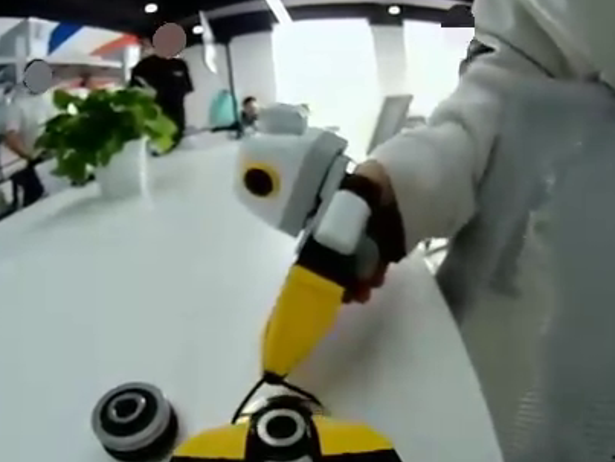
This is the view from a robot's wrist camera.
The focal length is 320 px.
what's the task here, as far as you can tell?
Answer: Someone is holding a yellow and gray gripper device over a table, possibly to pick up the round black and silver part.
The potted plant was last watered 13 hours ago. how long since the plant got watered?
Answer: 13 hours
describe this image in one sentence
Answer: A person in a light-colored top holds a gray and yellow device over a white table with a round black and silver object and a leafy potted plant on it, with other people in the background.
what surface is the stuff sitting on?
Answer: a white tabletop
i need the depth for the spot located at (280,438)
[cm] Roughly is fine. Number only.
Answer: 11
